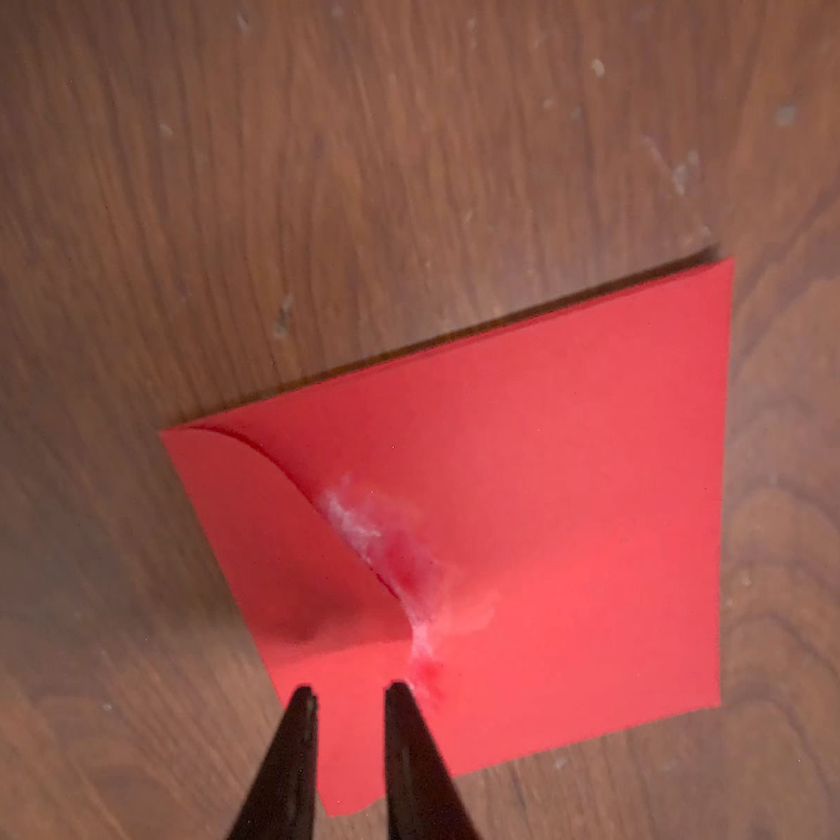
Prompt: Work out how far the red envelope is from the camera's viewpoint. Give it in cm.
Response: 10.3

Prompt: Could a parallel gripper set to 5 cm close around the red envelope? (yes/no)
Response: no

